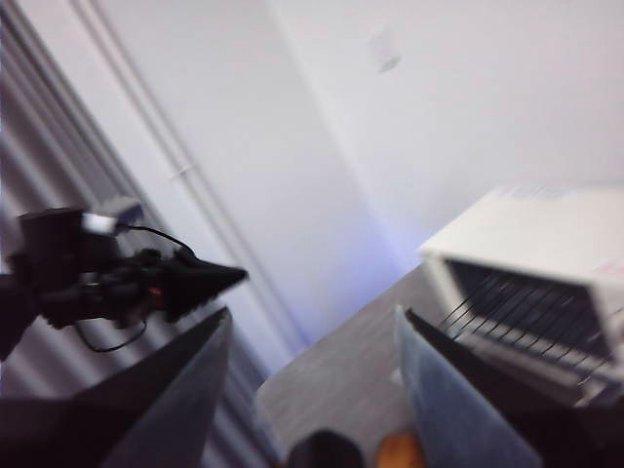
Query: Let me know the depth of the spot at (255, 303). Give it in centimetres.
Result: Roughly 144.1 cm from the viewpoint.
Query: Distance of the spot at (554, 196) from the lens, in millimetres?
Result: It's roughly 675 mm from the lens.
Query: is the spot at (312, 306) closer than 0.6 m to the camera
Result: nope
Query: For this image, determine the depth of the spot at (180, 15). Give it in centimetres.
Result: I'd estimate 117.8 cm.
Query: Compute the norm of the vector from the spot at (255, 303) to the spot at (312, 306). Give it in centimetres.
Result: Roughly 19.2 cm.
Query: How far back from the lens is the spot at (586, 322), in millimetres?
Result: Approximately 559 mm.
